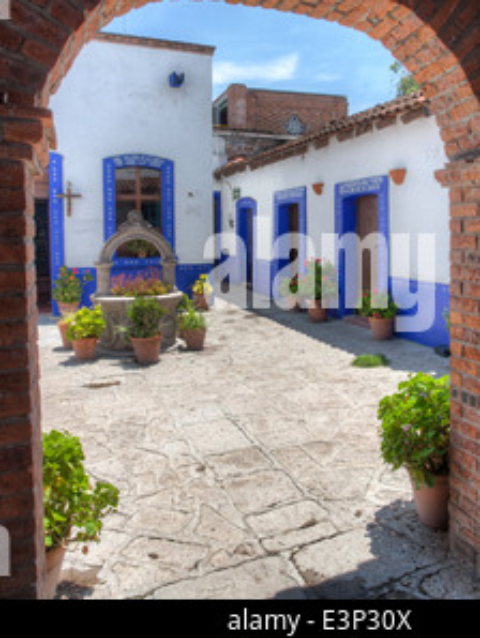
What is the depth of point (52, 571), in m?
2.700
